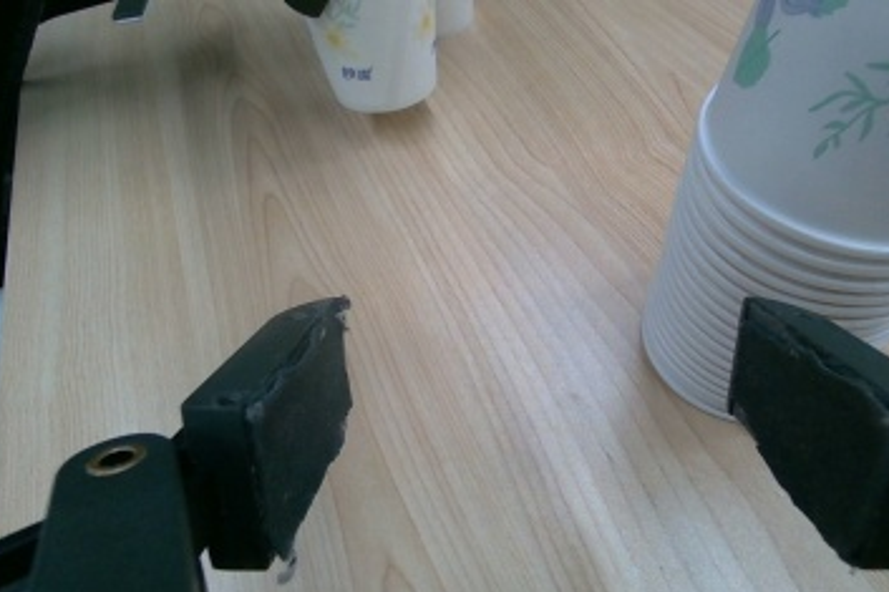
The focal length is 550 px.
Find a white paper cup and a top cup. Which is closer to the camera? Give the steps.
White paper cup: at (371, 34), depth ≈ 23.4 cm
Top cup: at (867, 117), depth ≈ 9.5 cm
Comparison: 9.5 < 23.4
Answer: top cup
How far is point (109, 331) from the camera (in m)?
0.232
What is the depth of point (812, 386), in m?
0.077
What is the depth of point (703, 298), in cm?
15.4
